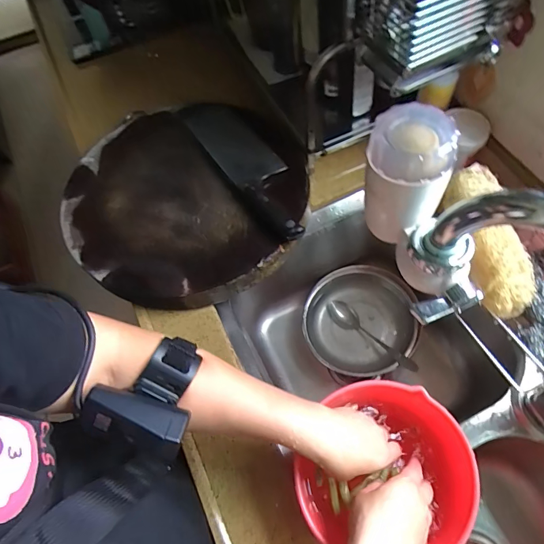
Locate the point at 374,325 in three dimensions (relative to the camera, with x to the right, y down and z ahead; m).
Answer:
(0.191, 0.101, 0.685)

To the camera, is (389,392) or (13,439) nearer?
(13,439)

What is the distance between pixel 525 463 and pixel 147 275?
0.56 m

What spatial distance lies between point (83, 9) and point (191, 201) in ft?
6.52

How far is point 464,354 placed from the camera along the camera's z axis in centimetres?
62.0

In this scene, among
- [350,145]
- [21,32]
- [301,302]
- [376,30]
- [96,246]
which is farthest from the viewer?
[21,32]

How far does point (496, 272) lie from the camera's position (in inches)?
14.30

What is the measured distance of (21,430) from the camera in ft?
0.69

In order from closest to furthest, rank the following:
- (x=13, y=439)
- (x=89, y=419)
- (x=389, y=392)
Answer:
(x=13, y=439) < (x=89, y=419) < (x=389, y=392)

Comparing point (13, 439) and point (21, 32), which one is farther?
point (21, 32)

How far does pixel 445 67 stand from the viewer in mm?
451

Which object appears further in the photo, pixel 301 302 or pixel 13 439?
pixel 301 302

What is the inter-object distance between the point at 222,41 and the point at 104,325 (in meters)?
0.65

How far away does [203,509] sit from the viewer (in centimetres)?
40.3

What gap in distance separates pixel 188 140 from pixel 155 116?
2.72 inches

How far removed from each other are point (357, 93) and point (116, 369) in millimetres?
526

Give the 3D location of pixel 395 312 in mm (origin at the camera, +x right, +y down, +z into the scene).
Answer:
(226, 75, 675)

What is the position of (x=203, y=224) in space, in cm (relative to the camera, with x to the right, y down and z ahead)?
(-9.4, -6.3, 56.3)

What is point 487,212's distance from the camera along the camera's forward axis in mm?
244

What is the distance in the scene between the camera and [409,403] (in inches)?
15.43

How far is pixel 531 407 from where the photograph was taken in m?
0.43

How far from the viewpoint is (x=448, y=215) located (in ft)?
0.87

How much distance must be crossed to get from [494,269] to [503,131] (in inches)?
10.45
